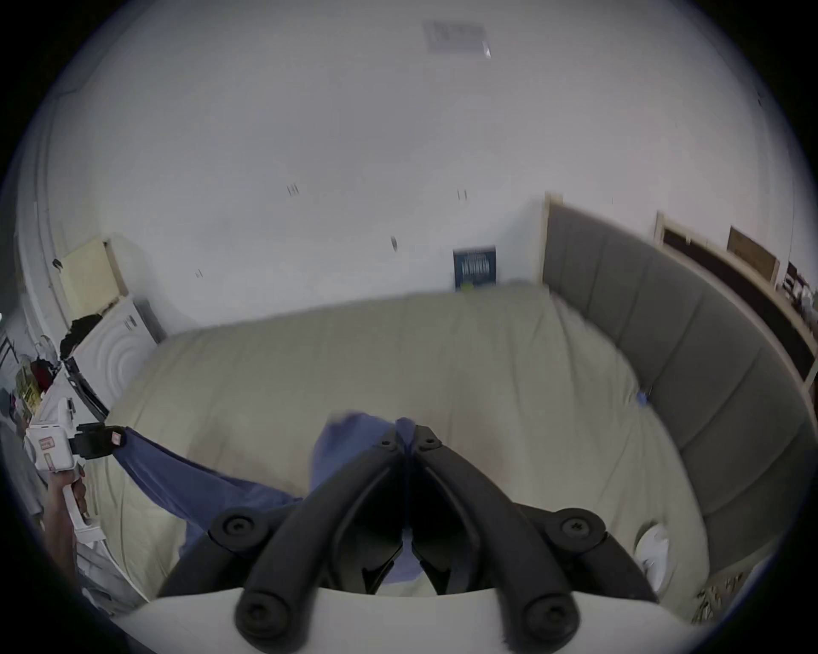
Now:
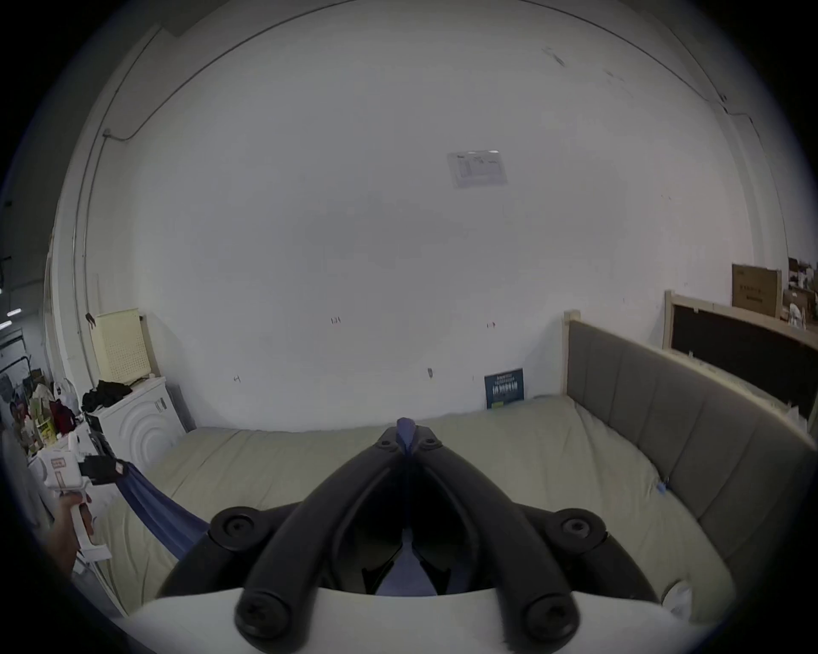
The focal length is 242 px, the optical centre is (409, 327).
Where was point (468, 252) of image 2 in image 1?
[441, 119]
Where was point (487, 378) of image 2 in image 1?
[456, 255]
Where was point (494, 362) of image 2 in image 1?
[465, 236]
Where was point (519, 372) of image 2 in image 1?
[492, 251]
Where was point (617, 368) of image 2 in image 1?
[599, 253]
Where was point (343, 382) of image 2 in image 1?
[302, 258]
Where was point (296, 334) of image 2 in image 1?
[253, 213]
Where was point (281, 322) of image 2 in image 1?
[237, 203]
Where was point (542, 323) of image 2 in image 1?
[520, 203]
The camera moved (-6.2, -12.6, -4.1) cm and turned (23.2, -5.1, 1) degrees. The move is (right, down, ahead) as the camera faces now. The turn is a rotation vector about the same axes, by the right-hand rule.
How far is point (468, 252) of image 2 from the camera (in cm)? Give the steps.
Match in image 1: (441, 119)
Lens distortion: too large to triangulate
Estimated depth ≈ 87.6 cm
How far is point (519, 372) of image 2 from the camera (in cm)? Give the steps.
Match in image 1: (492, 251)
Lens distortion: too large to triangulate
Estimated depth ≈ 96.2 cm
